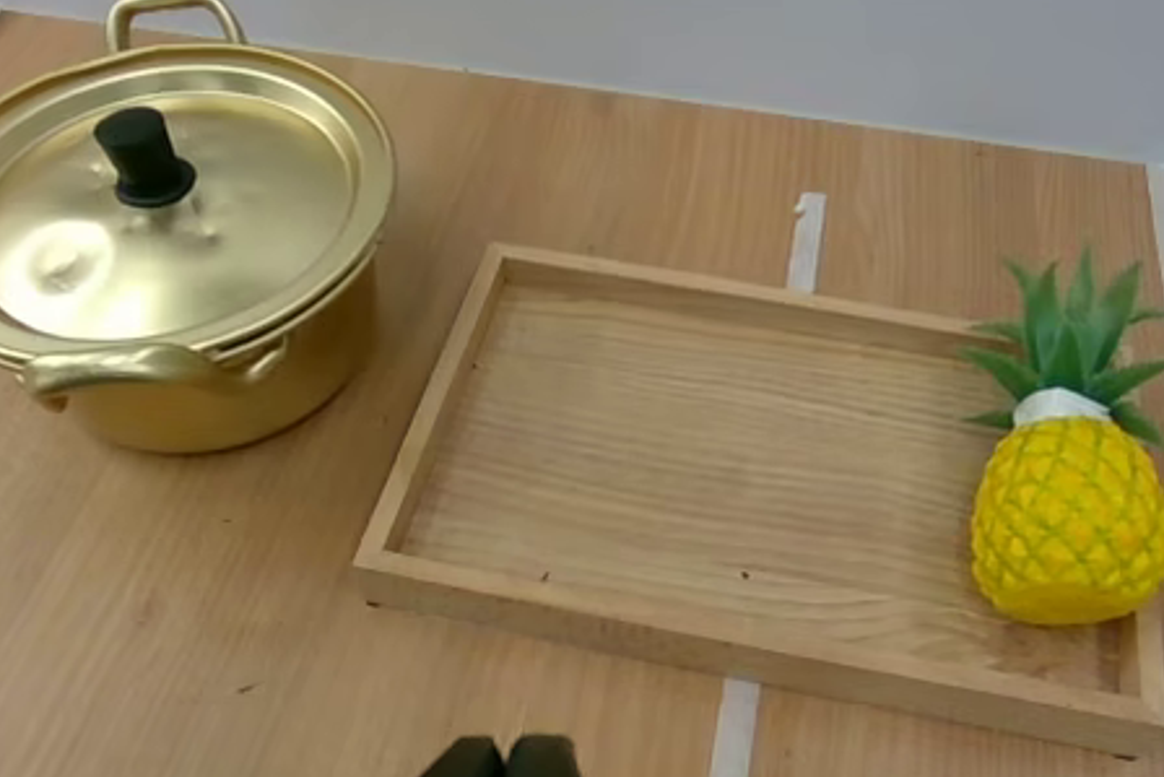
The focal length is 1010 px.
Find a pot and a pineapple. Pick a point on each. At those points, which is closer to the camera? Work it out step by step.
Pot: pixel (146, 232), depth ≈ 34.2 cm
Pineapple: pixel (1071, 531), depth ≈ 29.6 cm
Compare the depths: 29.6 < 34.2
Closer: pineapple
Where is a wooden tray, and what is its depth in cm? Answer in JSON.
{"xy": [708, 474], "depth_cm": 37.1}
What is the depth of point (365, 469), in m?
0.381
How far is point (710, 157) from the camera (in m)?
0.486
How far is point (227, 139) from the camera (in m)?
0.372
